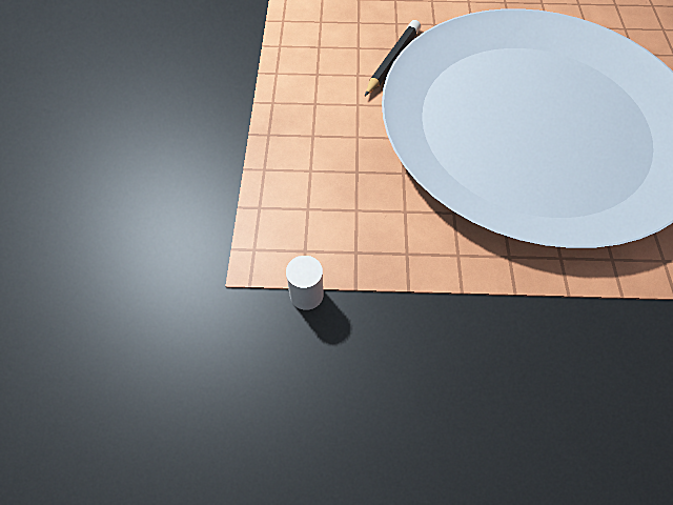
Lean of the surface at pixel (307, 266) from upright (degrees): 90
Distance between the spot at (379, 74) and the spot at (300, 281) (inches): 8.6
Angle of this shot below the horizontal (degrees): 60
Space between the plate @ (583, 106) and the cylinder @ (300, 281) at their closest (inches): 3.9
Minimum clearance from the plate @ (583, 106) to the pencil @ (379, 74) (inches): 0.5
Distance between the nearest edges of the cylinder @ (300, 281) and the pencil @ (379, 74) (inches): 6.9
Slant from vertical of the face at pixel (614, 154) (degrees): 90
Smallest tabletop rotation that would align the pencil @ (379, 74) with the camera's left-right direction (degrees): 62
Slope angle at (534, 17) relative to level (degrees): 28
